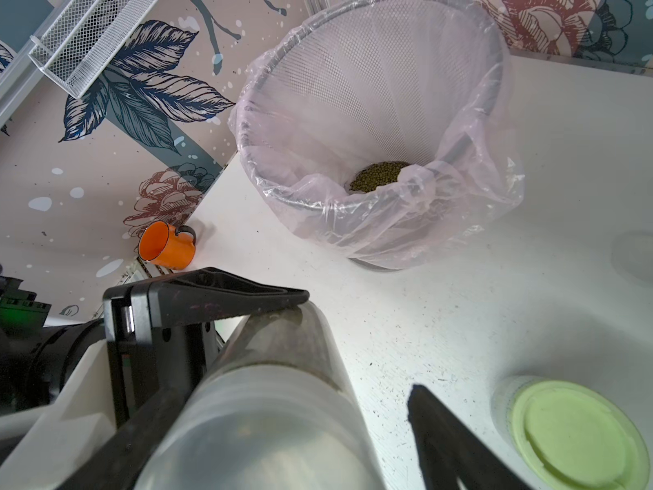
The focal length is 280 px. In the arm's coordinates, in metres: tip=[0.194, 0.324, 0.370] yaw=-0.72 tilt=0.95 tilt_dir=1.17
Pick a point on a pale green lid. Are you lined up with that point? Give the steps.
Pale green lid: at (579, 441)
Where the gripper would land if lowered straight down: (392, 382)
Error right in the picture ≈ 0.148 m
Error up in the picture ≈ -0.035 m
Picture right, in the arm's axes = (cos(yaw), sin(yaw)) = (cos(-0.72), sin(-0.72)) = (0.752, -0.659)
Picture up, in the arm's axes = (-sin(yaw), cos(yaw)) = (0.659, 0.752)
Move = error right * picture right + error up * picture up = 0.148 * (0.752, -0.659) + (-0.035) * (0.659, 0.752) = (0.088, -0.124) m
Target = tip + move = (0.194, 0.324) + (0.088, -0.124) = (0.282, 0.200) m
Distance to move = sqrt(0.088^2 + (-0.124)^2) = 0.152 m
Lined up (within 0.02 m)? 0.152 >= 0.02, so no
